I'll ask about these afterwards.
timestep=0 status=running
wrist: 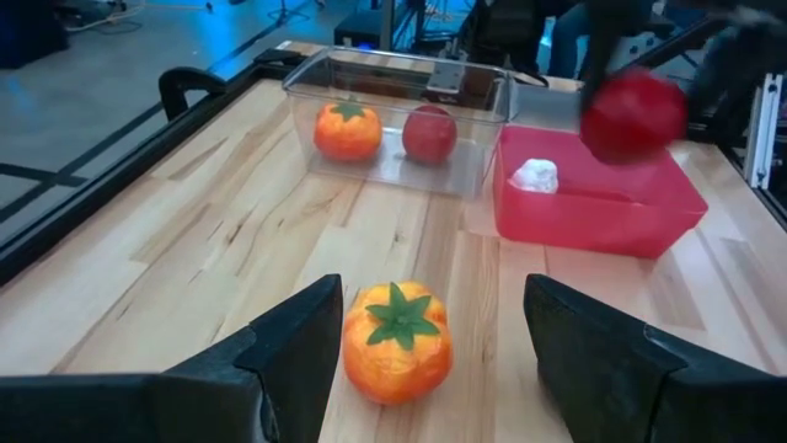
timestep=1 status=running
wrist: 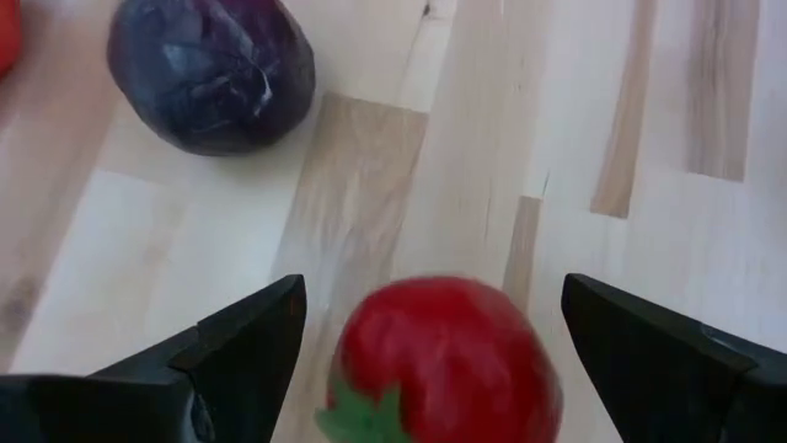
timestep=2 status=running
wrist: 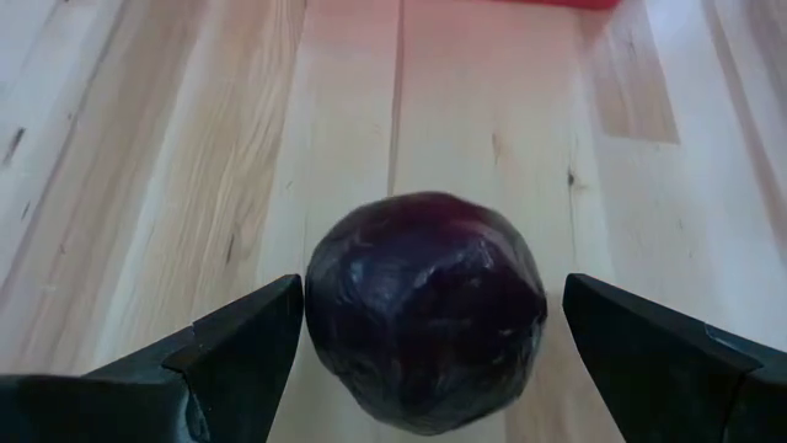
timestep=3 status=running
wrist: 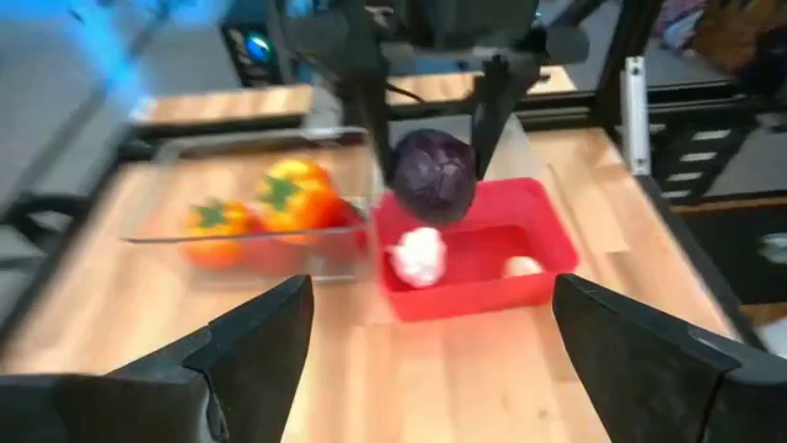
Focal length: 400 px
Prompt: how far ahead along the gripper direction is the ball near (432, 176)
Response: ~5.7 in

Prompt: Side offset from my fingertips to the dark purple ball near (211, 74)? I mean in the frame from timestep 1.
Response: Left by 2.7 in

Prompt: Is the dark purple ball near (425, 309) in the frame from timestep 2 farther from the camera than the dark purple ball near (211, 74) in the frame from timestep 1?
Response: No

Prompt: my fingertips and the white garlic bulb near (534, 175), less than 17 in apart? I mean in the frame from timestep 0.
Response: Yes

